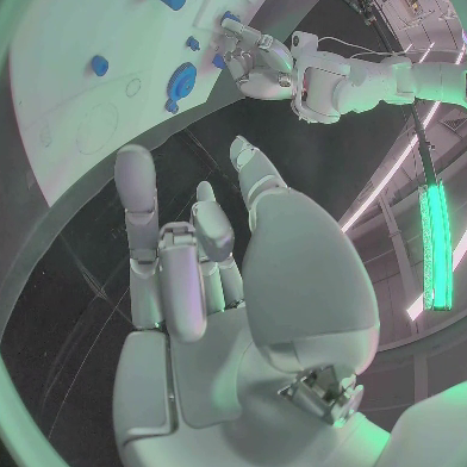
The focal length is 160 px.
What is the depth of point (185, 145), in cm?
82.6
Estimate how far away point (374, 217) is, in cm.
270.1
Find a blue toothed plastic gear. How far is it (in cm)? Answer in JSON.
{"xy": [181, 81], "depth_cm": 21.8}
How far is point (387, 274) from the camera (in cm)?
214.7
